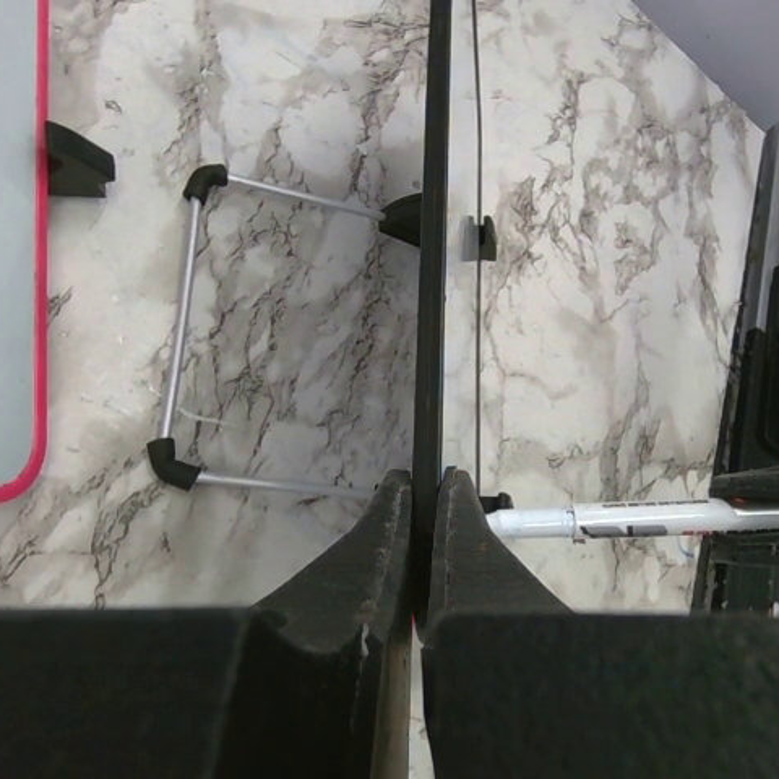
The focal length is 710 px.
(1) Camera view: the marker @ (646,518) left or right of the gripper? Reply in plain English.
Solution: For alignment with the marker @ (646,518), the direction of travel is right.
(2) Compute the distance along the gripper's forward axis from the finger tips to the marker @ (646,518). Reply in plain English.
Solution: Measured along the approach axis, the fingertips are short of the marker @ (646,518) by 1.8 centimetres.
